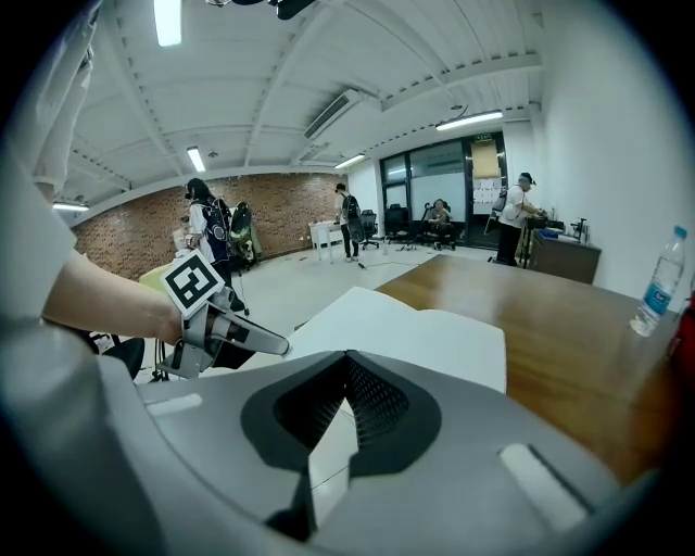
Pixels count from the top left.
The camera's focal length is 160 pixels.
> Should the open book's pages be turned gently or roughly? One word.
Gently
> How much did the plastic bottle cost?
Can't tell from the photo.
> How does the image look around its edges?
The corners are dark and the view is curved, as with a fisheye lens.
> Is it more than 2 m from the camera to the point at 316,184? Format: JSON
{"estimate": true}
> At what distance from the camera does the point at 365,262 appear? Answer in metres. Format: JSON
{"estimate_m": 3.05}
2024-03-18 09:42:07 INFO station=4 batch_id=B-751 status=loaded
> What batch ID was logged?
It was B-751.
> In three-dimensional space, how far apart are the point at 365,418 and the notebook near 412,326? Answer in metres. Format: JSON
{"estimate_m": 0.19}
